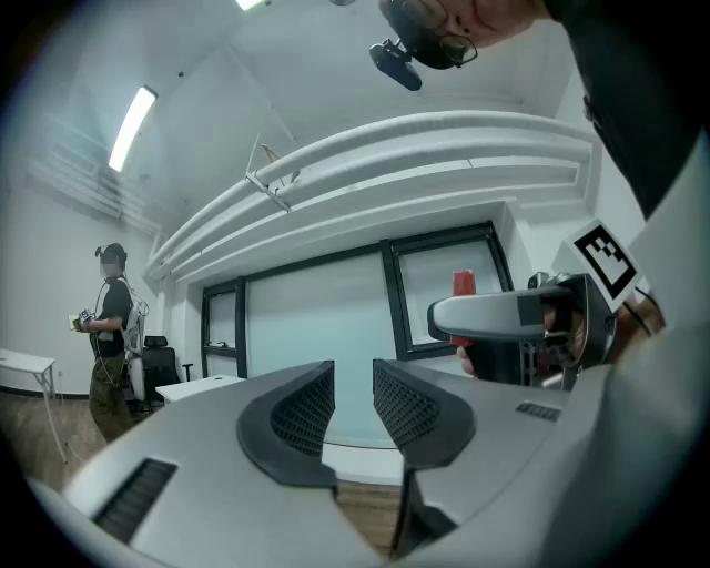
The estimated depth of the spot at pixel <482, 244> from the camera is 4 ft.
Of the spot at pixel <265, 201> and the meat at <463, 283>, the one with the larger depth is the spot at pixel <265, 201>.
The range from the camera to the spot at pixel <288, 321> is 5 ft.
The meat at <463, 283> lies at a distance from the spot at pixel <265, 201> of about 4 ft.
